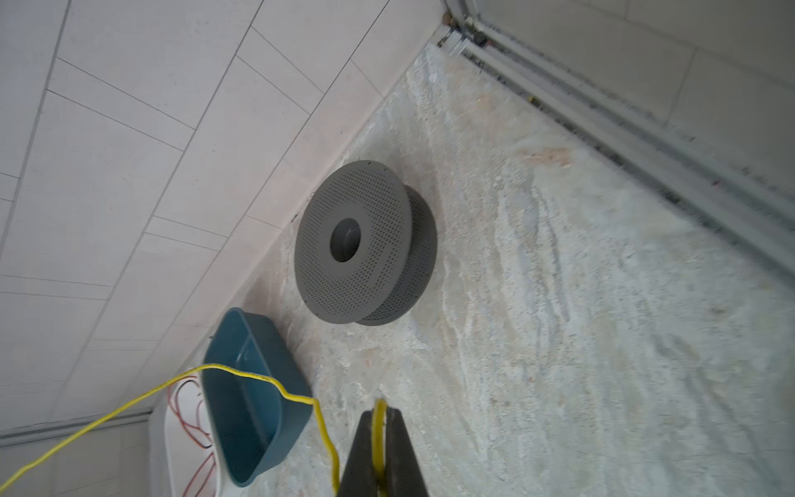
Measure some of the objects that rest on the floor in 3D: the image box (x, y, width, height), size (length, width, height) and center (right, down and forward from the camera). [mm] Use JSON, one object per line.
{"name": "gray plastic spool", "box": [295, 161, 142, 165], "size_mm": [189, 184, 68], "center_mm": [-45, 1, 379]}

